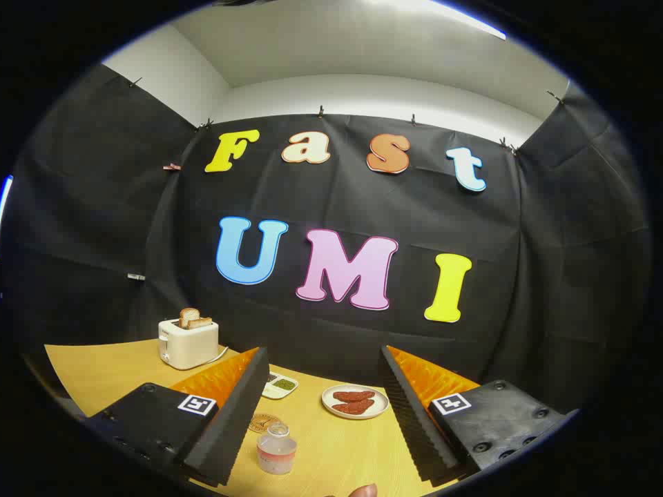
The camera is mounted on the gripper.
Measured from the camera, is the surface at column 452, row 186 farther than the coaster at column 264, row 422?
Yes
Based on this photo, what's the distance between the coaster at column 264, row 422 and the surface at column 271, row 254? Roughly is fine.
0.67 meters
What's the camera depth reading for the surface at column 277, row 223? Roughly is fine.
0.87 meters
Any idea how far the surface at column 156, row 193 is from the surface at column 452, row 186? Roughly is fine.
1.51 meters
